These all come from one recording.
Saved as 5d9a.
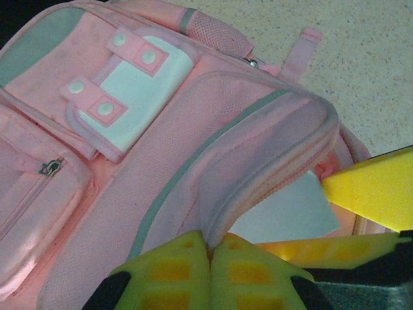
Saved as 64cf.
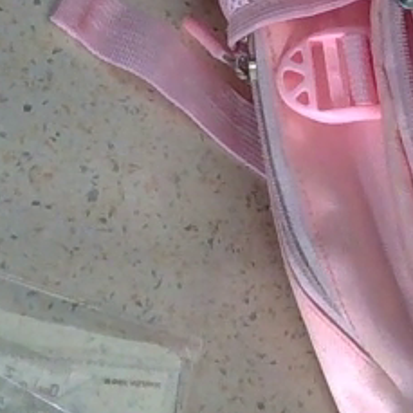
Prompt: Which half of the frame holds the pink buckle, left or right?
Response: right

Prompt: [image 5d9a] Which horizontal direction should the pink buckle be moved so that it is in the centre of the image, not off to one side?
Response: right

